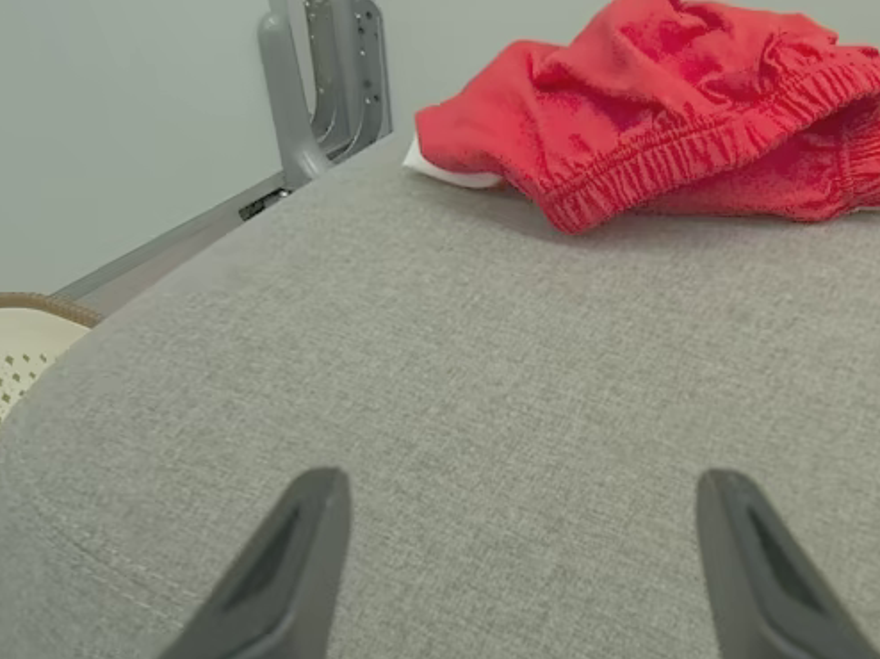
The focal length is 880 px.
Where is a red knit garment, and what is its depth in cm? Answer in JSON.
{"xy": [706, 109], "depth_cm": 26.2}
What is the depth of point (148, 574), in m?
0.214
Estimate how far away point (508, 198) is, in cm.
31.4
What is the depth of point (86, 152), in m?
0.714
